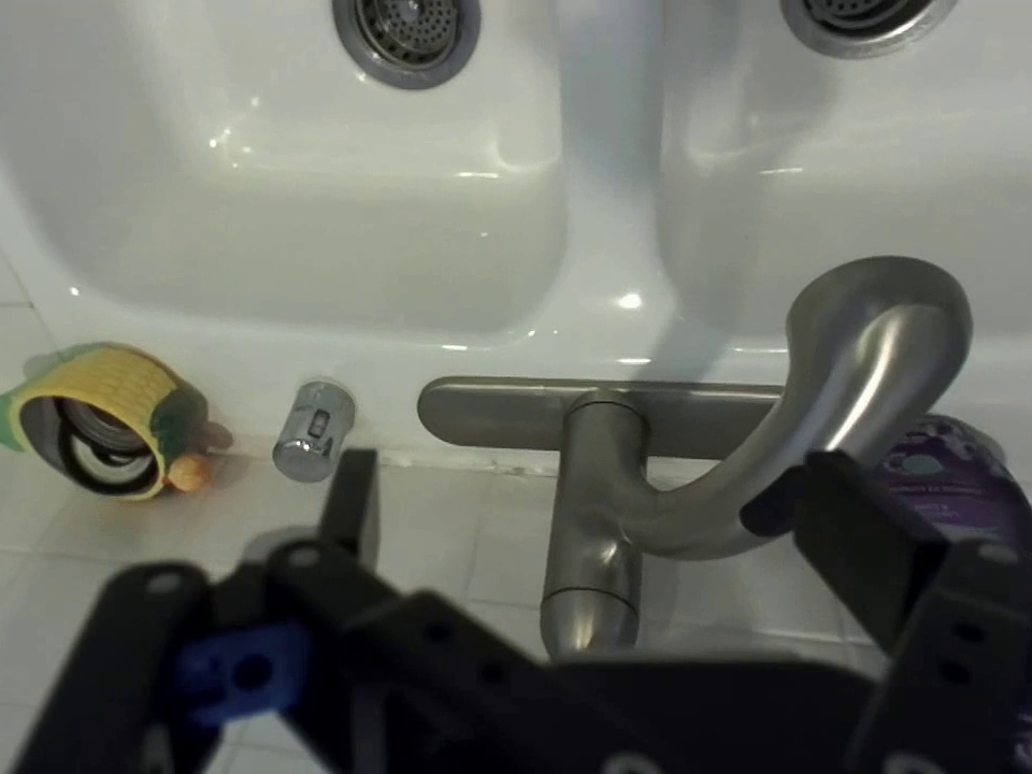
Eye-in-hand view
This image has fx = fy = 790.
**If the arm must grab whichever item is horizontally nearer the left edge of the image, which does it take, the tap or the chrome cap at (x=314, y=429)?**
the chrome cap

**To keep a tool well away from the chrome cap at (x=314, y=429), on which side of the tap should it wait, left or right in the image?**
right

